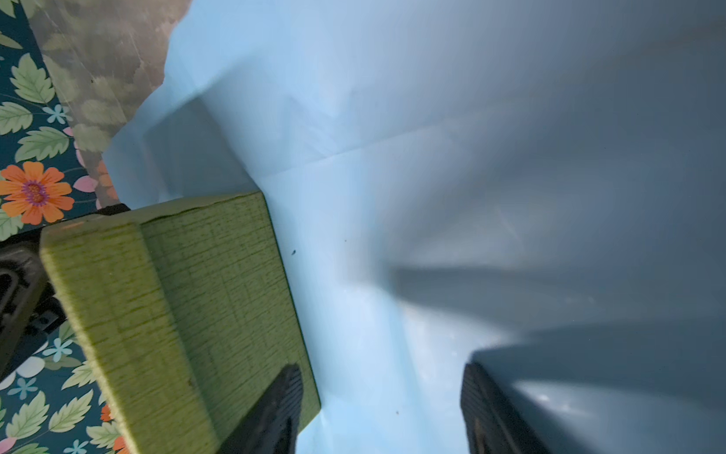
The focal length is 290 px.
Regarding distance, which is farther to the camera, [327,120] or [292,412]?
[327,120]

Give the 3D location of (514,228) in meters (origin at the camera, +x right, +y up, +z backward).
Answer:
(0.038, 0.000, -0.071)

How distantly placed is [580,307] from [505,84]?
0.169 ft

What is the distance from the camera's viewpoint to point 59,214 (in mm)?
595

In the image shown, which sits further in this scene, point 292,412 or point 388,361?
point 388,361

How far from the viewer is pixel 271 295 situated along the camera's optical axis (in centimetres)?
15.5

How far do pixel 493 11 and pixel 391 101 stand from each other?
0.03 metres

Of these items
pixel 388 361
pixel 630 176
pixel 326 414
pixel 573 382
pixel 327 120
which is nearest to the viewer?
pixel 630 176

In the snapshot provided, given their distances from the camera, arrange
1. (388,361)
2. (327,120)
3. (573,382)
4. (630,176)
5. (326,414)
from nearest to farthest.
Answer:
(630,176)
(573,382)
(327,120)
(388,361)
(326,414)

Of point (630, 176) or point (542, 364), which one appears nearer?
point (630, 176)

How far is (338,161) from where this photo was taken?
10.4 centimetres

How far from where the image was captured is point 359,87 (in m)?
0.09

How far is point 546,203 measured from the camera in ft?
0.21

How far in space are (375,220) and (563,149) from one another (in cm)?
5.9

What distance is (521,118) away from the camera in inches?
2.44

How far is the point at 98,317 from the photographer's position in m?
0.11

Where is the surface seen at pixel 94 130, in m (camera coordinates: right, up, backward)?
(-0.349, 0.120, -0.399)

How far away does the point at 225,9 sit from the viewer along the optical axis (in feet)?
0.40

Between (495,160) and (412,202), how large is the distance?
2.8 centimetres

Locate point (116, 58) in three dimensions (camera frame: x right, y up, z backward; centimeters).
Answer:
(-19.9, 12.9, -24.4)

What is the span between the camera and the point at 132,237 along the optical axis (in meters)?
0.12

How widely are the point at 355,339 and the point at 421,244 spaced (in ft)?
0.21
